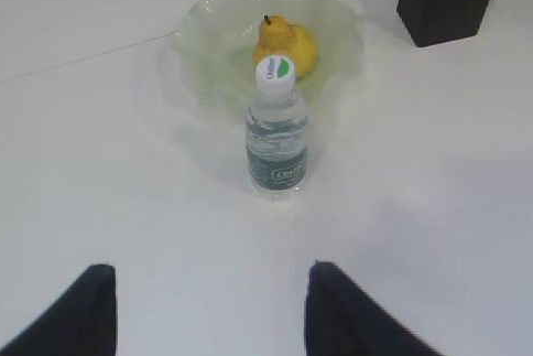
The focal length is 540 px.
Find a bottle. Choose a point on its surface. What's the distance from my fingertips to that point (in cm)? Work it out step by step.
Where the fingertips would meet: at (209, 302), depth ~ 12.0 cm
Bottle: at (276, 119), depth ~ 46.3 cm
Forward = object depth - fingertip depth = 46.3 - 12.0 = 34.3 cm
Right of the fingertips ~ 6.4 cm
Down from the fingertips ~ -6.6 cm
Total distance = sqrt(forward**2 + right**2 + down**2) = sqrt(34.3**2 + 6.4**2 + (-6.6)**2) = 35.5 cm
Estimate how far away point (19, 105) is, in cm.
70.2
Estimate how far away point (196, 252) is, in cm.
55.5
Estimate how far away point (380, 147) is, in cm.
58.9
